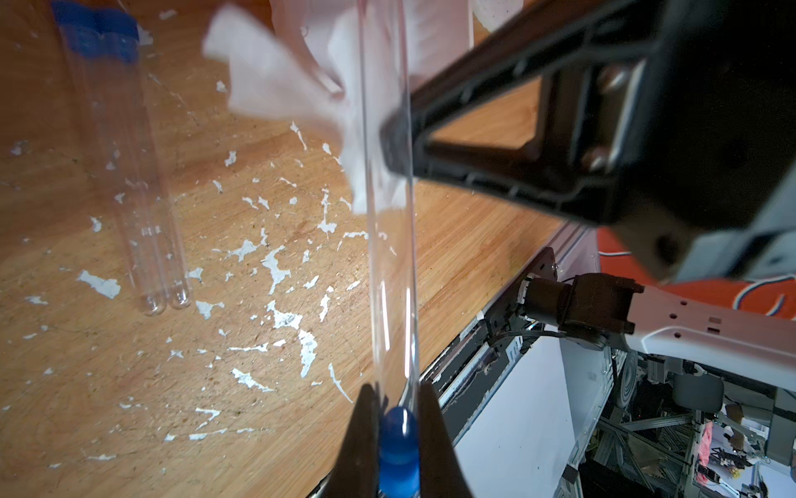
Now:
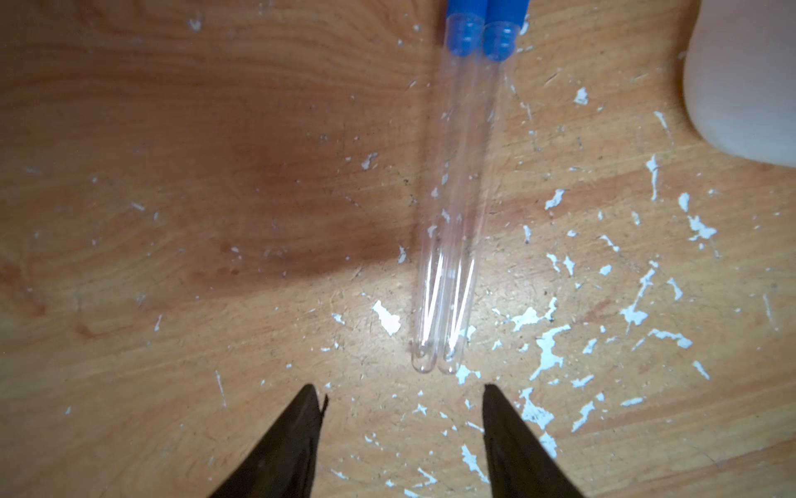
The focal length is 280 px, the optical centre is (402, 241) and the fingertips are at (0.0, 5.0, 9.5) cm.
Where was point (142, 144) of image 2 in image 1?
out of view
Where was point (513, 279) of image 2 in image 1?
[221, 221]
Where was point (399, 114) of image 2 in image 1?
[42, 105]
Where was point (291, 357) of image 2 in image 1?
out of view
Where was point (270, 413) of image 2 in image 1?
out of view
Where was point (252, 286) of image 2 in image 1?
out of view
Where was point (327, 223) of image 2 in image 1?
out of view
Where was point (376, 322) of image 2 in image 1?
[89, 291]
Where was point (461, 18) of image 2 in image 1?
[70, 28]
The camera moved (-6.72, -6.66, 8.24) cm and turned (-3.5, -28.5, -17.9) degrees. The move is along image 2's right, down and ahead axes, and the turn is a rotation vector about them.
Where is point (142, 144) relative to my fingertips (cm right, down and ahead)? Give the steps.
Match in image 1: out of view, so can't triangulate
Depth by eye ≈ 11.5 cm
Right of the camera ≈ -10.8 cm
Down from the camera ≈ -3.7 cm
From the fingertips = (right, down, depth) − fingertips = (-10.8, -3.7, 11.5) − (0.0, 5.0, 9.5) = (-10.8, -8.7, 2.0) cm
Would closing now pinch that exact spot? no
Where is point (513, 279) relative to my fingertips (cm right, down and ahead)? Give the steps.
Match in image 1: (221, 221)
Lens distortion: small
Corrected for the turn = (221, 221) rotated by (3.5, 28.5, 17.9) degrees = (392, 181)
Shift in x = 392 − 513 = -121 px
Pixels from centre = 392 − 402 = -10 px
Depth = (focal length × move right − pixels from centre × move ahead) ÷ shift = (280 × (-6.72) − (-10) × 8.24) ÷ (-121) = (-1881.6 − (-82.4)) ÷ (-121) = -1799.2 ÷ (-121) = 14.9 cm
Right of the camera = (x − centre x) × depth ÷ focal length = (513 − 402) × 14.9 ÷ 280 = 5.9 cm
Down from the camera = (y − centre y) × depth ÷ focal length = (279 − 241) × 14.9 ÷ 280 = 2.0 cm
From the fingertips = (right, down, depth) − fingertips = (5.9, 2.0, 14.9) − (0.0, 5.0, 9.5) = (5.9, -3.0, 5.4) cm
Would closing now pinch that exact spot? no
